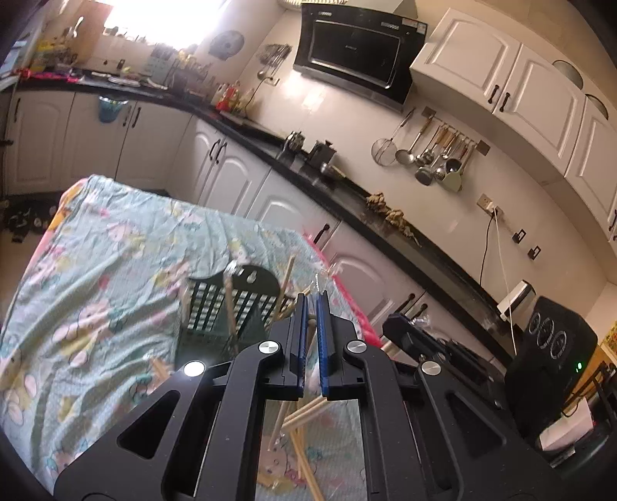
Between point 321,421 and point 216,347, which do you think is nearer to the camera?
point 216,347

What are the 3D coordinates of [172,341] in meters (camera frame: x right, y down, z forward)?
(-0.204, 0.144, 0.296)

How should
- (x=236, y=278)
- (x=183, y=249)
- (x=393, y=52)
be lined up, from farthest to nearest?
(x=393, y=52) > (x=183, y=249) > (x=236, y=278)

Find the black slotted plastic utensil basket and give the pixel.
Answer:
[235, 305]

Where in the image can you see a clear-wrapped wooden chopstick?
(311, 328)

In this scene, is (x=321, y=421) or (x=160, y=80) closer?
(x=321, y=421)

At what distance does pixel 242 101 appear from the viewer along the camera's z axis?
1.583 m

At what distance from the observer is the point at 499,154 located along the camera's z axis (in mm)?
910

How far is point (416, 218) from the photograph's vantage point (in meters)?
1.205

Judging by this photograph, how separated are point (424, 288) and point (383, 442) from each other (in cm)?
77.2

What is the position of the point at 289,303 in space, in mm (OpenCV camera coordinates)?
(-29, 88, 354)

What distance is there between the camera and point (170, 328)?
1.013 feet

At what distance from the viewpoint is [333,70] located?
3.989 feet

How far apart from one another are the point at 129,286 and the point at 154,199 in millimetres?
316

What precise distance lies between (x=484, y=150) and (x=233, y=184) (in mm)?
1352

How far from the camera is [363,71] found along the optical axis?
1.100 meters

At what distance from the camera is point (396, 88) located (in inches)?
40.88

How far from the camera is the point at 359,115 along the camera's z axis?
1.281 metres

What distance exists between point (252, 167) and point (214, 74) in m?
1.294
